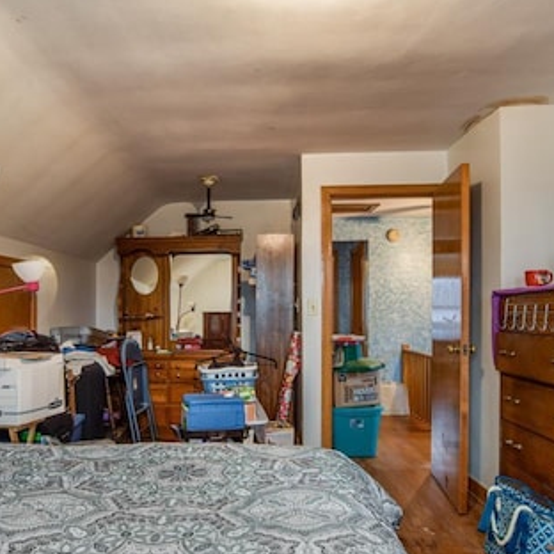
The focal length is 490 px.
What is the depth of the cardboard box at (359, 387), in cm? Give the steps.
Edge pixels: (333, 389), (380, 389)
Real size ≈ 38.1 cm
Apparent size = 380 - 333 = 47 px
Distance = focal length × real size / apparent size = 490 × 38.1 / 47 = 397.2 cm
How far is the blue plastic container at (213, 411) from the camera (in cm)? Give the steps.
Edge pixels: (181, 413), (245, 413)
Real size ≈ 36.0 cm
Apparent size = 245 - 181 = 64 px
Distance = focal length × real size / apparent size = 490 × 36.0 / 64 = 275.6 cm
